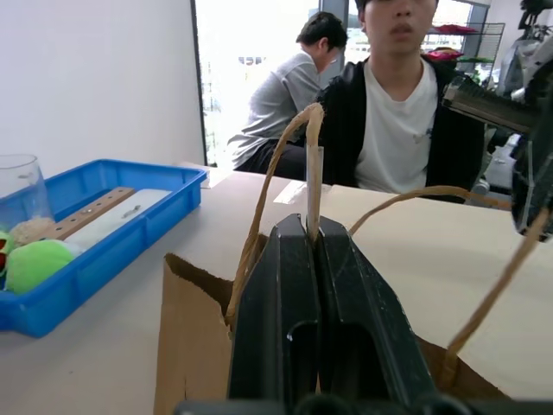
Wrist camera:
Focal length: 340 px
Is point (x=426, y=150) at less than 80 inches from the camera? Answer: yes
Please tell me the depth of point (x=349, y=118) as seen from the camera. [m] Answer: 0.918
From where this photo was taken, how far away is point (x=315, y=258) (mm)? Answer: 75
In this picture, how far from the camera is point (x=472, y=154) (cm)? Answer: 93.0
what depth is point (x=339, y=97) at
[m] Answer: 0.913
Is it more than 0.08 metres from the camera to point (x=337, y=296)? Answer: no
